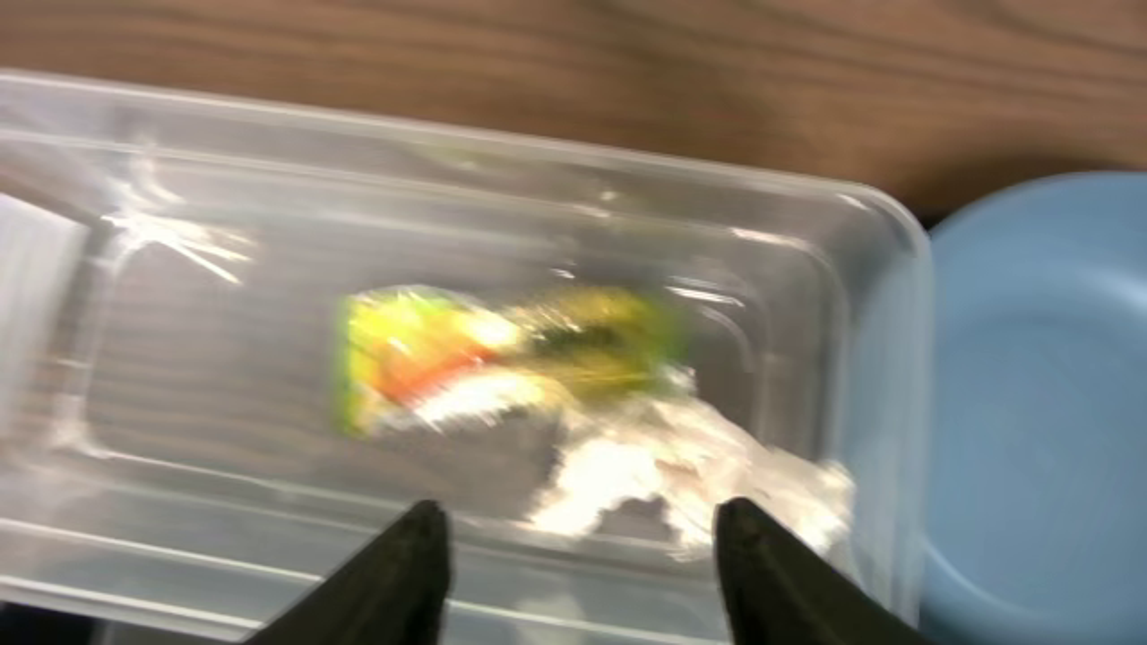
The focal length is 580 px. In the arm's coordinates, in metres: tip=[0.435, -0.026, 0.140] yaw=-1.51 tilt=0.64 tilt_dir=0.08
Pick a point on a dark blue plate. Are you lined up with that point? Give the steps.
Dark blue plate: pixel (1036, 493)
Spot straight below the gripper: (579, 473)
Error right in the image ≈ 0.181 m
Error up in the image ≈ -0.007 m
Image right, in the arm's axes = (cos(yaw), sin(yaw)) = (cos(-1.51), sin(-1.51)) = (0.061, -0.998)
Image up, in the arm's axes = (-sin(yaw), cos(yaw)) = (0.998, 0.061)
Move = error right * image right + error up * image up = 0.181 * (0.061, -0.998) + (-0.007) * (0.998, 0.061) = (0.004, -0.181) m
New position = tip + move = (0.435, -0.026) + (0.004, -0.181) = (0.439, -0.207) m
Length of the move = sqrt(0.004^2 + (-0.181)^2) = 0.181 m
Lined up (within 0.02 m)? 0.181 >= 0.02, so no
